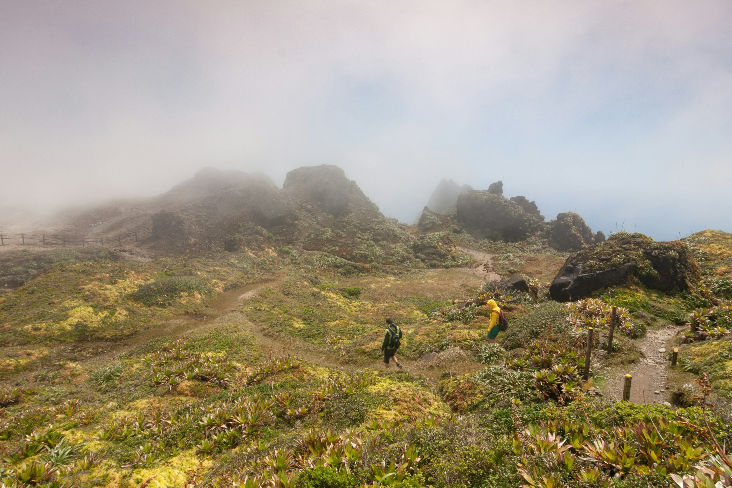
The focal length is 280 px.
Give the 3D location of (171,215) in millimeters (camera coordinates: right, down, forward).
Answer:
(-27317, -4030, 39204)

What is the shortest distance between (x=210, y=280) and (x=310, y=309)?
1070cm

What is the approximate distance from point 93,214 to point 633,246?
77.3 m

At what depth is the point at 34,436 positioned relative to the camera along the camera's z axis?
6.41 meters

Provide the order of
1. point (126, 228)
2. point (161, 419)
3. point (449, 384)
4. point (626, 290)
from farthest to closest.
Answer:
1. point (126, 228)
2. point (626, 290)
3. point (449, 384)
4. point (161, 419)

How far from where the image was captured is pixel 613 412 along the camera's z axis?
4.89 meters

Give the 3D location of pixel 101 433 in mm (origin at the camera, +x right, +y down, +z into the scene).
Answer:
(-6521, 4669, 6873)

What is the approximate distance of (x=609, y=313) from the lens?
10674mm

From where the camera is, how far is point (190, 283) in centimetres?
2274

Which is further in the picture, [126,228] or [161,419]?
[126,228]

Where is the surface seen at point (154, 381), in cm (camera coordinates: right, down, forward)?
(-745, 485, 982)

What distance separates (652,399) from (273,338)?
1543 centimetres

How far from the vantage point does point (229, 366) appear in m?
10.7

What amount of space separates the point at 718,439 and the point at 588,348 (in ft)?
9.38

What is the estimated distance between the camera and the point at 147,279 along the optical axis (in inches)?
872

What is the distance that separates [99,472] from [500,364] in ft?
33.8

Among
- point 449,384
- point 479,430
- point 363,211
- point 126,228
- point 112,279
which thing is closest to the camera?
point 479,430

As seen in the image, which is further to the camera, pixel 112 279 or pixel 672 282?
pixel 112 279

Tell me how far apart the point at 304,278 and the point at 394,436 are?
27380 mm

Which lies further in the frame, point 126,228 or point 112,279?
point 126,228

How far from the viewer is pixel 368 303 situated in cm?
2550

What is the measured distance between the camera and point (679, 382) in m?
6.98

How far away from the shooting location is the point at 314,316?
2026cm
